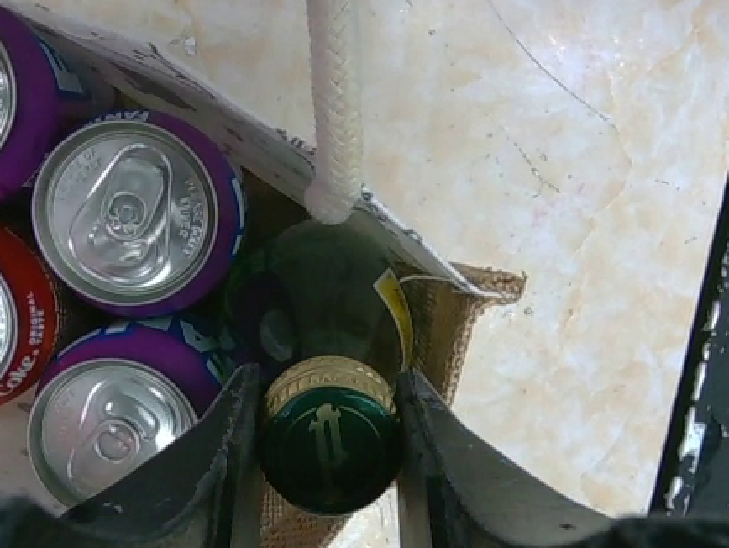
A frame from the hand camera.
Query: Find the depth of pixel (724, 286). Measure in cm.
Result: ~34cm
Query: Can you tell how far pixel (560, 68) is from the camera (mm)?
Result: ~317mm
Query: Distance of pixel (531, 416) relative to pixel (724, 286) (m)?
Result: ~0.12m
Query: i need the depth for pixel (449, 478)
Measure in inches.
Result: ~3in
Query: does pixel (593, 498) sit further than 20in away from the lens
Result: no
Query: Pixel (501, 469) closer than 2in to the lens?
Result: no
